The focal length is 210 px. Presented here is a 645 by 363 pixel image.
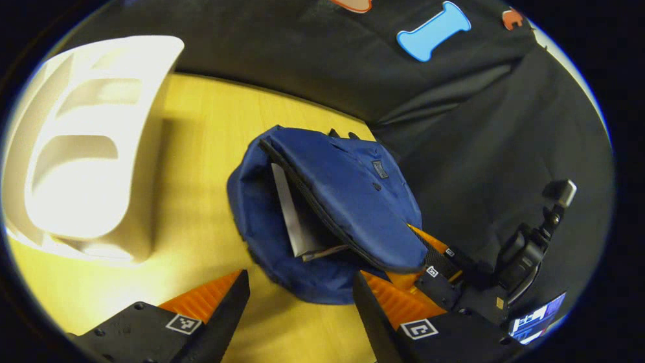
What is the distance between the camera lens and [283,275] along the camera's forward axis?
9.36 inches

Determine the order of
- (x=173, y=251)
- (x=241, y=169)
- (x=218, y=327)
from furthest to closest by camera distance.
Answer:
(x=241, y=169) → (x=173, y=251) → (x=218, y=327)

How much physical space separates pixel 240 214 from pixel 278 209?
6.2 cm

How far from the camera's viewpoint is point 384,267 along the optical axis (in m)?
0.158

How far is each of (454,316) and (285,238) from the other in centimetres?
24.4

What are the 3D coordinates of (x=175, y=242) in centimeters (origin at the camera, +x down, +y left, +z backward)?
(8.5, 18.4, -20.2)

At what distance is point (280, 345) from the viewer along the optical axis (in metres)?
0.197

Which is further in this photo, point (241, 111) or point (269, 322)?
point (241, 111)

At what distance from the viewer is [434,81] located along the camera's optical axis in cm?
50.8

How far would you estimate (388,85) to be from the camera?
0.522 metres

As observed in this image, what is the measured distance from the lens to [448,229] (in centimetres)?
63.6

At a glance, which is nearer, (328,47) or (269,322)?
(269,322)

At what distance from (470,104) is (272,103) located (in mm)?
662

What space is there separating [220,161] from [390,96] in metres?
0.528

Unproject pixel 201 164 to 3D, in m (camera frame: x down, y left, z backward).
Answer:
(-0.033, 0.186, -0.279)

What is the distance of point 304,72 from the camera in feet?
1.432

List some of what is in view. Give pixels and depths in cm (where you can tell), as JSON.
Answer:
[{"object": "book", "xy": [294, 223], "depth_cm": 27.1}, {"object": "bookshelf", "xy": [86, 155]}]

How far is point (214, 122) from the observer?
1.089 feet
